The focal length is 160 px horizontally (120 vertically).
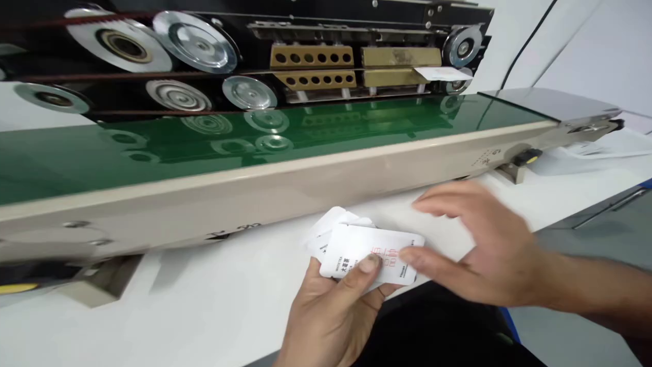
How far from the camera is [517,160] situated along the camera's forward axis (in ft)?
0.52

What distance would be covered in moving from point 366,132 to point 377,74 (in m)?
0.11

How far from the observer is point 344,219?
0.533ft

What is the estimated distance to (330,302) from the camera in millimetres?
127

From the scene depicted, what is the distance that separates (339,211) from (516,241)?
0.447 feet

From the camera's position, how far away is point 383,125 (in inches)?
10.80

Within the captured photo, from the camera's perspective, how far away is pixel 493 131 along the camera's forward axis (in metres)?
0.13

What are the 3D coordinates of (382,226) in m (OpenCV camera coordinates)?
(0.080, 0.084, 0.229)

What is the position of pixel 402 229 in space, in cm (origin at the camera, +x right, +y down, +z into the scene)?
(10.8, 9.1, 21.9)

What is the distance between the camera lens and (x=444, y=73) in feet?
0.55

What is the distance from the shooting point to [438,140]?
0.453 ft

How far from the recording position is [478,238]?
0.07 metres

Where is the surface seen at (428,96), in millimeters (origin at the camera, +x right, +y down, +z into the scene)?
(166, -197, 236)

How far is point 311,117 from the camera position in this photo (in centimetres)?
26.6
